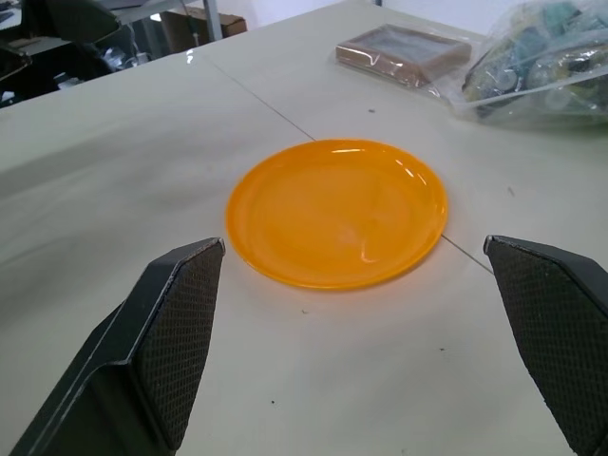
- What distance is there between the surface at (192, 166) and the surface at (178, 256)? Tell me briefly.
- Somewhere around 382 millimetres.
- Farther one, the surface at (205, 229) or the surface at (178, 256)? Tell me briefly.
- the surface at (205, 229)
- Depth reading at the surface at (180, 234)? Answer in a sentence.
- I'd estimate 356 millimetres.
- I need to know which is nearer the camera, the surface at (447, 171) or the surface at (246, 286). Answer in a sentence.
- The nearer one is the surface at (246, 286).
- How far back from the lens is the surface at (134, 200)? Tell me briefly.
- Depth: 401 millimetres.
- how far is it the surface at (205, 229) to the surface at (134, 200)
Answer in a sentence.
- I get 102 millimetres.
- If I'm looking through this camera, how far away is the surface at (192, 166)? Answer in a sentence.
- Its depth is about 440 millimetres.
